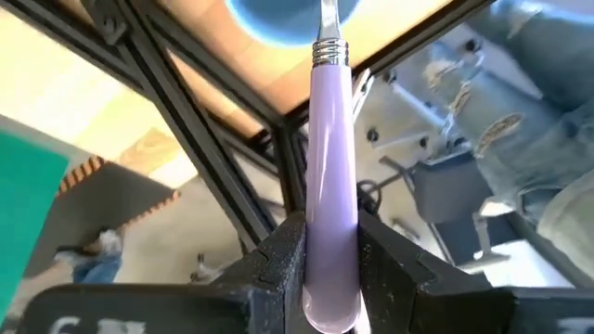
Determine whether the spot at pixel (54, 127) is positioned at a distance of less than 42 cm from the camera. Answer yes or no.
yes
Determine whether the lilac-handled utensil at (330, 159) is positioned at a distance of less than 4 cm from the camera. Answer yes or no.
no
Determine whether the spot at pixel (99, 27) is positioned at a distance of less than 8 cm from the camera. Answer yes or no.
no
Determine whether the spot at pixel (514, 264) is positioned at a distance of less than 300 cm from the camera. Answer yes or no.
yes
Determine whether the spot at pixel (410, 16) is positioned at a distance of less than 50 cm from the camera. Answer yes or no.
yes
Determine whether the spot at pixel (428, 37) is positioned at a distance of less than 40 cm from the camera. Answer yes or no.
yes
